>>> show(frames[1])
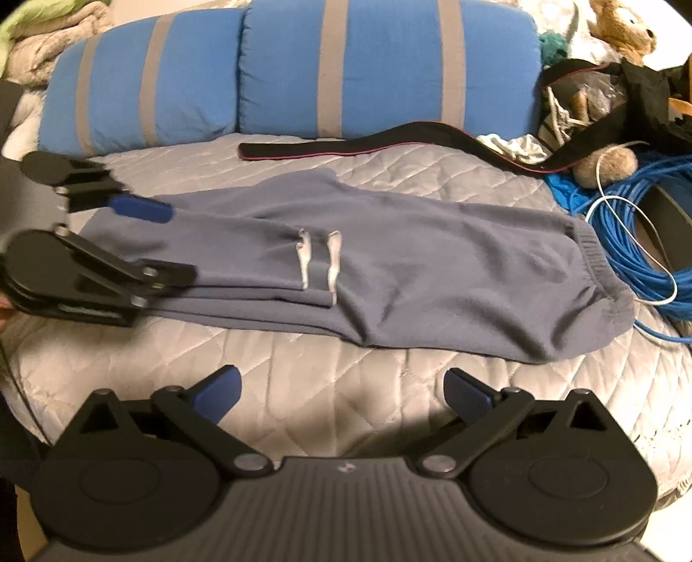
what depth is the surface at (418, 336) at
around 223 mm

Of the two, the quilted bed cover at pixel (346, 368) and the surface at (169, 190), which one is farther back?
the surface at (169, 190)

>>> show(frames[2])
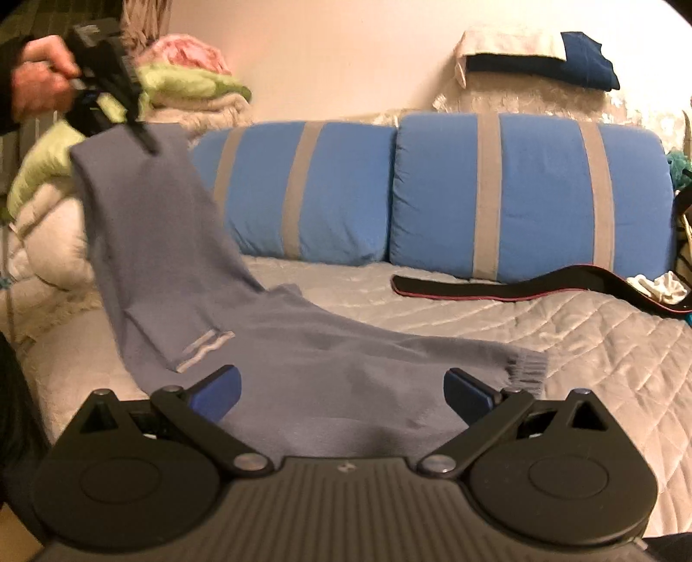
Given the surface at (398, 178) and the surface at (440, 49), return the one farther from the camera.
the surface at (440, 49)

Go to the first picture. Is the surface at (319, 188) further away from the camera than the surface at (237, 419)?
yes

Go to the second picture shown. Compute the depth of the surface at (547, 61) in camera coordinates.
around 427 mm

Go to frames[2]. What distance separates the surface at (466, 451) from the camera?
around 58 mm

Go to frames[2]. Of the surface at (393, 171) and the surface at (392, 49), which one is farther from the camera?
the surface at (392, 49)

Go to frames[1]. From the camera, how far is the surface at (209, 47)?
around 456 mm

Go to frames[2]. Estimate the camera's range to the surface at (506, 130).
around 480 mm

